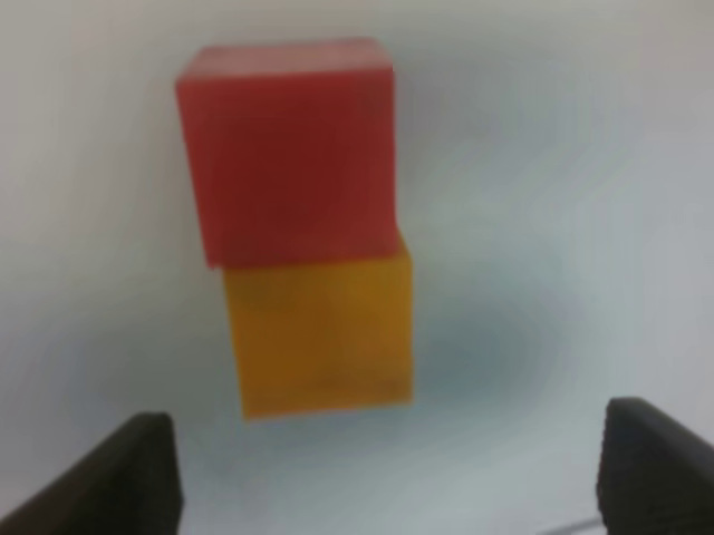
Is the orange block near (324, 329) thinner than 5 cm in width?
Yes
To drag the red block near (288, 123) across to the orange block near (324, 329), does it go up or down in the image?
Down
